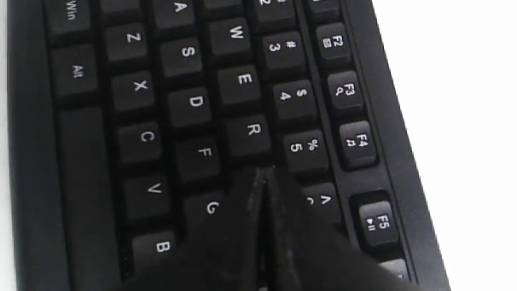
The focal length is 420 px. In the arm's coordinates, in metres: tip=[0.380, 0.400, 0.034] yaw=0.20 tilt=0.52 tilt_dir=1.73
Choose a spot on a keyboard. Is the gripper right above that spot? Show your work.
Keyboard: at (188, 49)
Spot straight below the gripper: (259, 212)
Gap right in the picture ≈ -0.028 m
Gap up in the picture ≈ 0.059 m
Picture right, in the arm's axes = (cos(yaw), sin(yaw)) = (cos(0.20), sin(0.20)) = (0.980, 0.199)
Picture up, in the arm's axes = (-sin(yaw), cos(yaw)) = (-0.199, 0.980)
Move = gap right × picture right + gap up × picture up = -0.028 × (0.980, 0.199) + 0.059 × (-0.199, 0.980) = (-0.039, 0.052) m
Target = tip + move = (0.380, 0.400) + (-0.039, 0.052) = (0.341, 0.452) m
Distance to move = √((-0.039)² + 0.052²) = 0.065 m
Lined up (within 0.02 m)? 0.065 ≥ 0.02, so no
